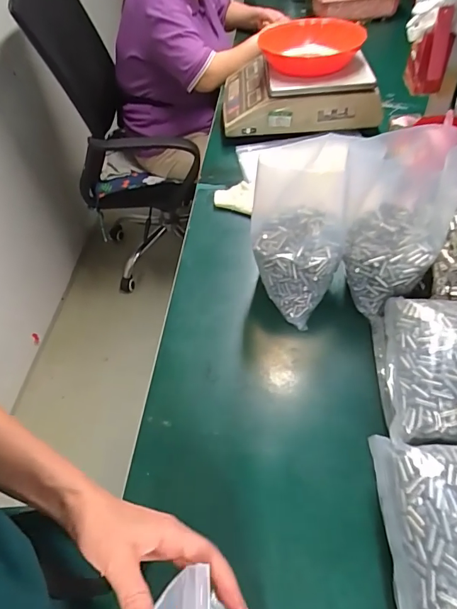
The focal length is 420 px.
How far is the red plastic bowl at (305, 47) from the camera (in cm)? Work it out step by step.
Edge pixels: (258, 39), (366, 39)
Actual size ≈ 23.7 cm
Size in pixels = 366 - 258 = 108 px
Depth = focal length * actual size / size in pixels = 420 * 23.7 / 108 = 92.2 cm
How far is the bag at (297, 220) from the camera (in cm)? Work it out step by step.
Edge pixels: (322, 136), (299, 329)
Actual size ≈ 25.9 cm
Size in pixels = sqrt((322 - 299)^2 + (329 - 136)^2) = 194 px
Depth = focal length * actual size / size in pixels = 420 * 25.9 / 194 = 56.1 cm
